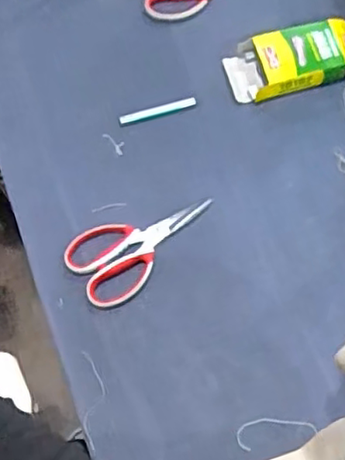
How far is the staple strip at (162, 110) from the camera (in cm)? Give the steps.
Edge pixels: (119, 123), (196, 101)
Real span across the view ≈ 10.9 cm
Apparent span = √((196 - 119)² + (123 - 101)²) = 80 px
Focal length ≈ 620 px
Distance = focal length × real span / apparent span = 620 × 10.9 / 80 = 84.5 cm
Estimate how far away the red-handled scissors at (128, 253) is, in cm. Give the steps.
Edge pixels: (85, 285), (211, 201)
Real span across the view ≈ 19.4 cm
Apparent span = √((211 - 85)² + (285 - 201)²) = 151 px
Distance = focal length × real span / apparent span = 620 × 19.4 / 151 = 79.7 cm
